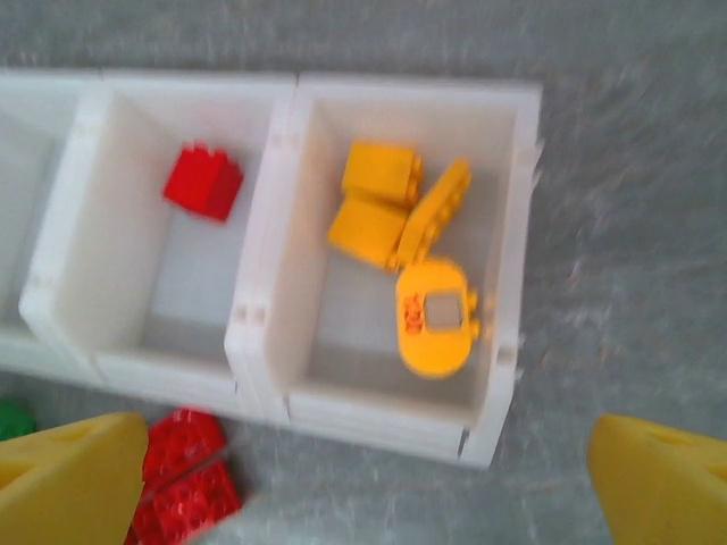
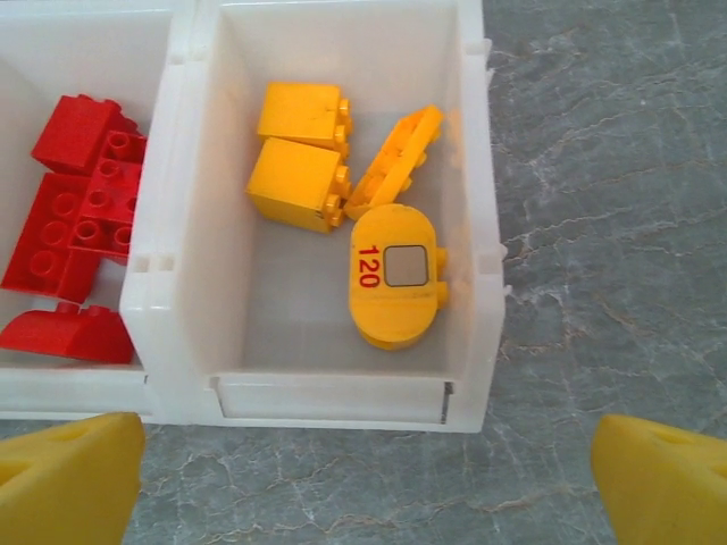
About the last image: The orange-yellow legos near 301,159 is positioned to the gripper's left.
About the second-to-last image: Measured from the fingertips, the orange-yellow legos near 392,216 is 17.2 cm away.
